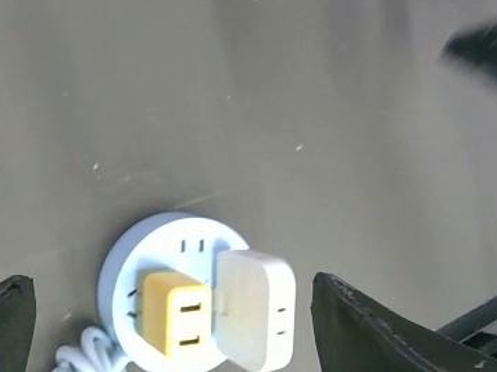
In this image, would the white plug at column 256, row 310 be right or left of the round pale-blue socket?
right

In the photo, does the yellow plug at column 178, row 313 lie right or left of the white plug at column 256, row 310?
left

